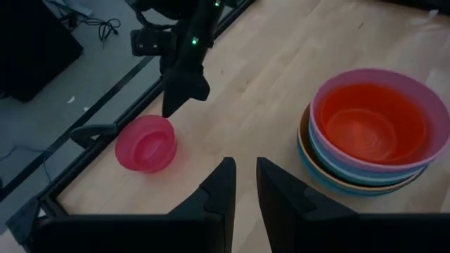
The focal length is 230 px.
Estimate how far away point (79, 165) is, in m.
0.46
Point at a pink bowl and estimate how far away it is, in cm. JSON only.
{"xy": [387, 78], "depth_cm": 30.9}
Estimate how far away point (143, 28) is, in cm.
31.6
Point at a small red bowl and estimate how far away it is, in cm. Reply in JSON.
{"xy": [145, 145], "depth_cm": 47.8}
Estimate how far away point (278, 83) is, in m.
0.51
